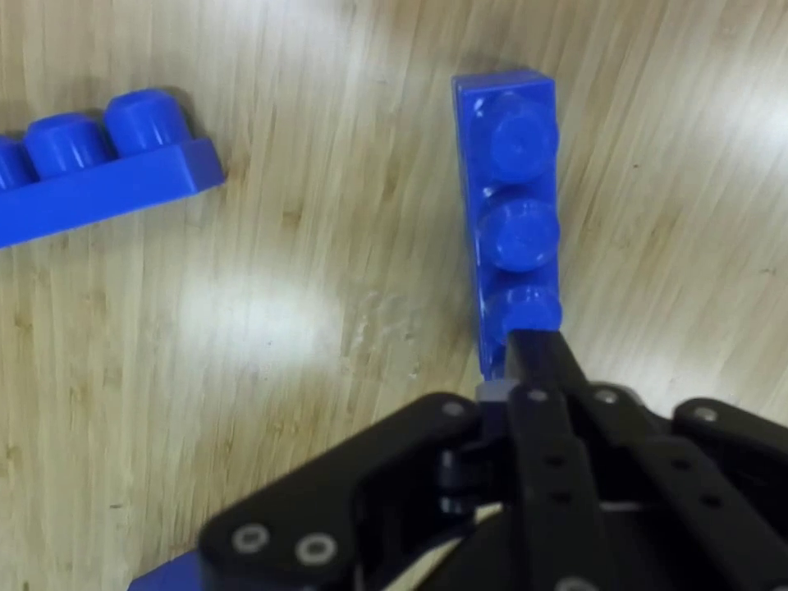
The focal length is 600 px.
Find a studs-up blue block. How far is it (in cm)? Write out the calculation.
Pixel: (13, 191)
Opposite edges: (38, 121), (68, 229)
Span in pixels = √((68 - 38)² + (229 - 121)²) = 112 px
Actual span ≈ 3.8 cm
Depth = focal length · actual span / span in pixels = 600 · 3.8 / 112 = 20.4 cm
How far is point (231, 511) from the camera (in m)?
0.090
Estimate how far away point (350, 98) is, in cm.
23.3
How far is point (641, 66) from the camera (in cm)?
23.2
